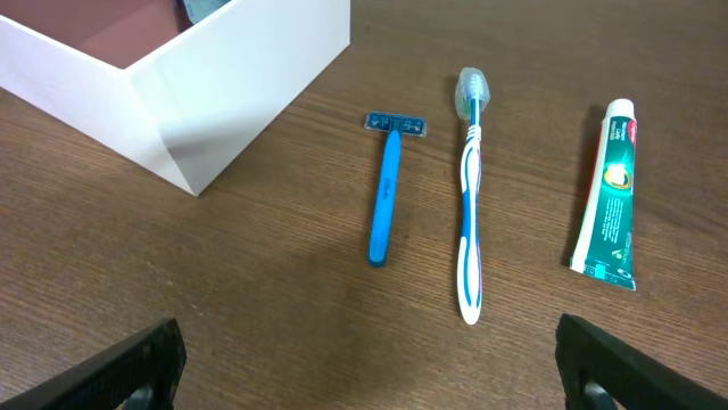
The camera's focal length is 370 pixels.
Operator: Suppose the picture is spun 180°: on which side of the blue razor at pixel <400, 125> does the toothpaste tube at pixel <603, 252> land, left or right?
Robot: left
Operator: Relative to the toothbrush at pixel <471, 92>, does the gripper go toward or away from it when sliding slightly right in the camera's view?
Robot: toward
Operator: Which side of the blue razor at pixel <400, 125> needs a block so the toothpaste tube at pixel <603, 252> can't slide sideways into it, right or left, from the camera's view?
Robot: right
